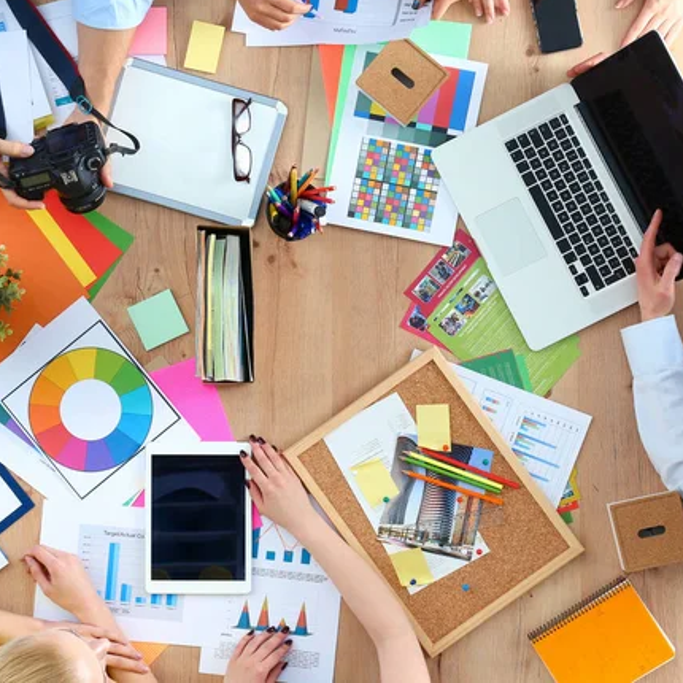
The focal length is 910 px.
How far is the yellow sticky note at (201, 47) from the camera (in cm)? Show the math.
Edges: (209, 23), (199, 72)
Real size across the view ≈ 8.6 cm
Size in the image = √((209 - 199)² + (72 - 23)²) = 50 px
Distance = focal length × real size / size in the image = 910 × 8.6 / 50 = 156.5 cm
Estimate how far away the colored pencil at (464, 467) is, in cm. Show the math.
Edges: (419, 447), (520, 488)
Real size across the view ≈ 17.8 cm
Size in the image = √((520 - 419)² + (488 - 447)²) = 109 px
Distance = focal length × real size / size in the image = 910 × 17.8 / 109 = 148.6 cm
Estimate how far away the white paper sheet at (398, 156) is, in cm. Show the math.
Edges: (434, 54), (398, 238)
Real size across the view ≈ 31.7 cm
Size in the image = √((434 - 398)² + (238 - 54)²) = 187 px
Distance = focal length × real size / size in the image = 910 × 31.7 / 187 = 154.3 cm
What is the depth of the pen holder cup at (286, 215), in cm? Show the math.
Edges: (285, 182), (285, 241)
Real size across the view ≈ 9.8 cm
Size in the image = 241 - 182 = 59 px
Distance = focal length × real size / size in the image = 910 × 9.8 / 59 = 151.2 cm
